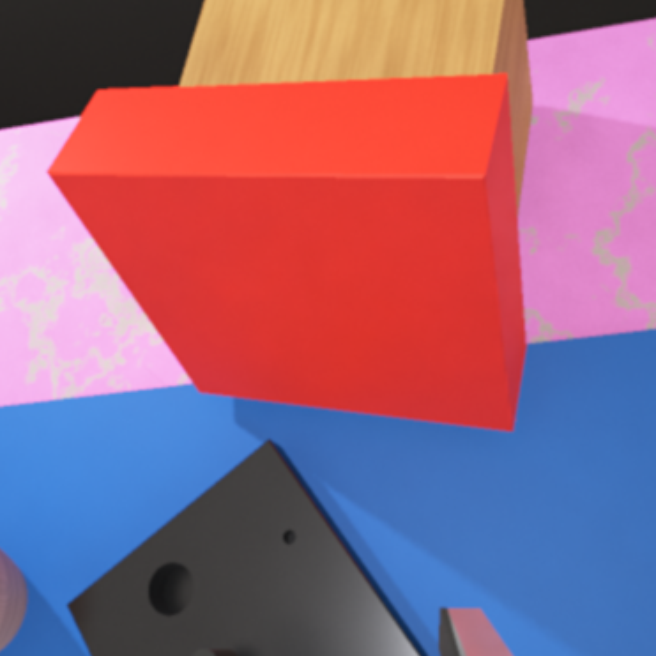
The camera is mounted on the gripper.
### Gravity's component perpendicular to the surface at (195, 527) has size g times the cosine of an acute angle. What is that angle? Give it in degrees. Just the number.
0

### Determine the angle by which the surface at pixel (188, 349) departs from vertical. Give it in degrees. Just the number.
15

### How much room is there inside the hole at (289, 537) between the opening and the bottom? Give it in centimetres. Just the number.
0.4

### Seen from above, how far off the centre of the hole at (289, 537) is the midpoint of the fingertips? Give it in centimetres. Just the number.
2.8

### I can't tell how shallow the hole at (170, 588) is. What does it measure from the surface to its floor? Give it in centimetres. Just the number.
1.0

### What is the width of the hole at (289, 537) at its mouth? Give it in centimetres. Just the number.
0.4

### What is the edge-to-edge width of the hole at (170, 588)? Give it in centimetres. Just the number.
1.5

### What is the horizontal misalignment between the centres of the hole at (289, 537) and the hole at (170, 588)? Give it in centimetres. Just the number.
4.0

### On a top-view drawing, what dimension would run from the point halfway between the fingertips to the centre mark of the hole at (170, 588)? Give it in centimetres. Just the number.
4.9

